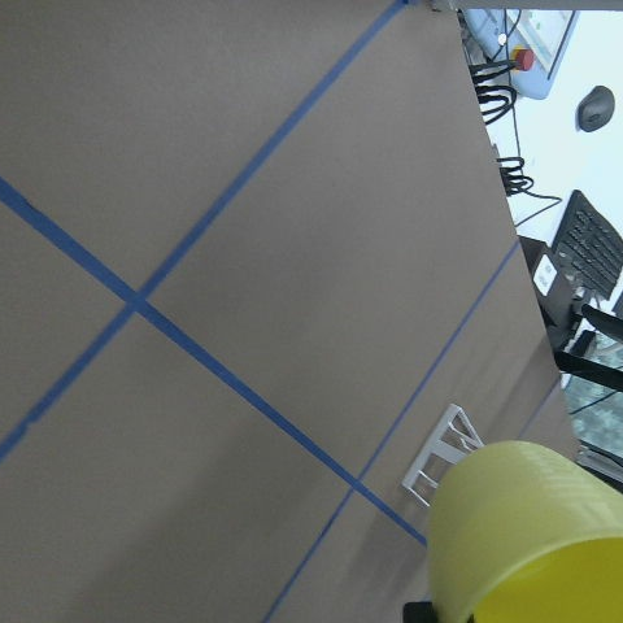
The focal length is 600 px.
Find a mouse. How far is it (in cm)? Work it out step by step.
Location: (595, 110)
Edge pixels: (578, 127), (611, 94)
Size in pixels = √((611 - 578)² + (127 - 94)²) = 47 px
Real size ≈ 9.0 cm
Distance = focal length × real size / size in pixels = 600 × 9.0 / 47 = 114.9 cm
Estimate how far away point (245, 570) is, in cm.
60.5
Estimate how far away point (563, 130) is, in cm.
108.3
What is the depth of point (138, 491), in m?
0.472
